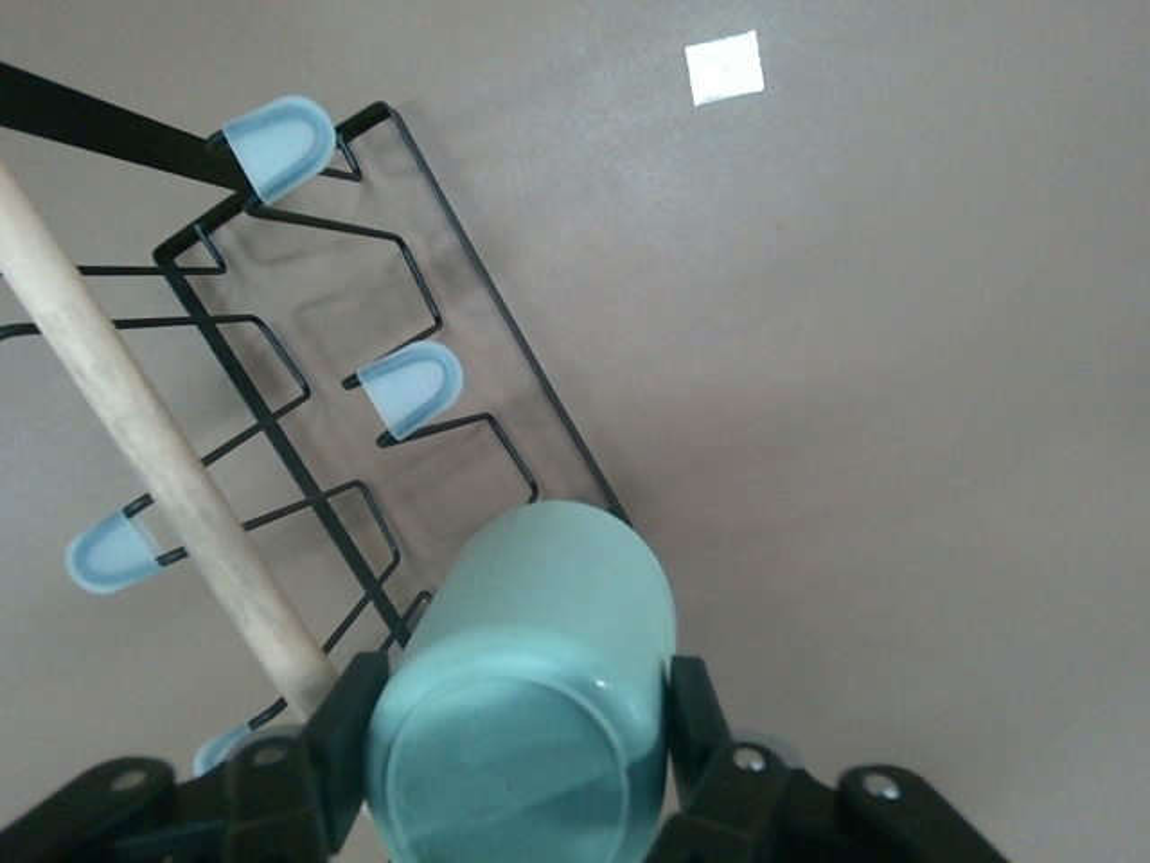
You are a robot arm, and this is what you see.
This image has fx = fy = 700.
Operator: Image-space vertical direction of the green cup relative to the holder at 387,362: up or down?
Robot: down
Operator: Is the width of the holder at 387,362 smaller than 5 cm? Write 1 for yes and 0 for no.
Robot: 1
